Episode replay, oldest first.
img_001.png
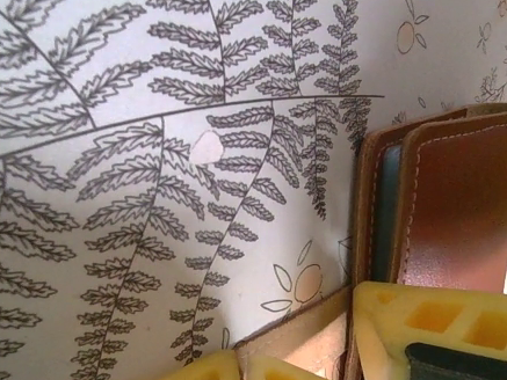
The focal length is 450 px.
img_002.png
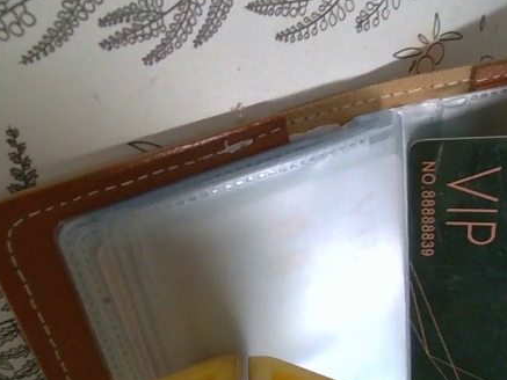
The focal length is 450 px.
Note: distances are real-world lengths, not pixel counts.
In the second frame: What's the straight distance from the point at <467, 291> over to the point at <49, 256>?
90 mm
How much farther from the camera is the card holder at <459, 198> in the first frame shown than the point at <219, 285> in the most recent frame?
34 mm
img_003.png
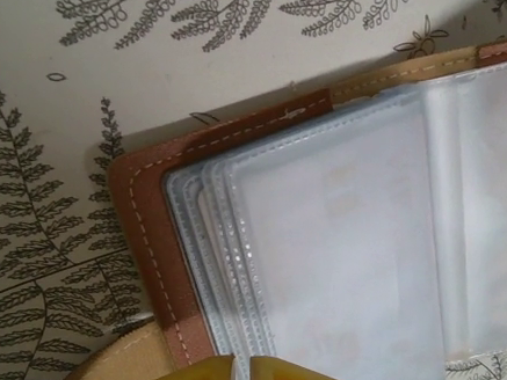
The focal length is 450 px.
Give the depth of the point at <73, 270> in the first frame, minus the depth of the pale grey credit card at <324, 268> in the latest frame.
-49 mm
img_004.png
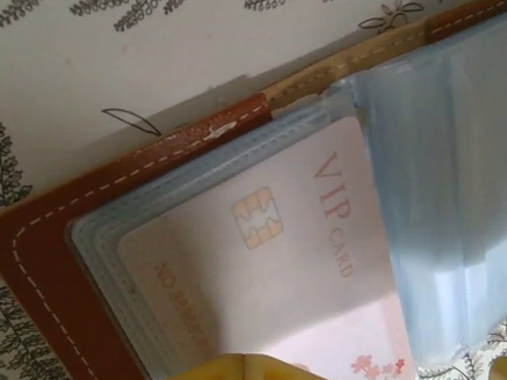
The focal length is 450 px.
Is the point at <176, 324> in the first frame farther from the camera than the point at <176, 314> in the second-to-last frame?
Nope
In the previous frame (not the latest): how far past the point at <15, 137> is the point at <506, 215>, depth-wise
50 mm
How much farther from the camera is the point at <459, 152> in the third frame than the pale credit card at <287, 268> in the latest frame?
29 mm
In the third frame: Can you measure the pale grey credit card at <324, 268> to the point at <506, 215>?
62 mm
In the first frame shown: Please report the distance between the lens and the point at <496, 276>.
153 mm
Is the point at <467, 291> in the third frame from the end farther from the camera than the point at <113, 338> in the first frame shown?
Yep
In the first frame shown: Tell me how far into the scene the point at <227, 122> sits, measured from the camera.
82 mm
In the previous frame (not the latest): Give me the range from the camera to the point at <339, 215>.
113 mm
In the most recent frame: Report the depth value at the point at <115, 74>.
80 mm
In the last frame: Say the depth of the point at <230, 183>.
85 mm
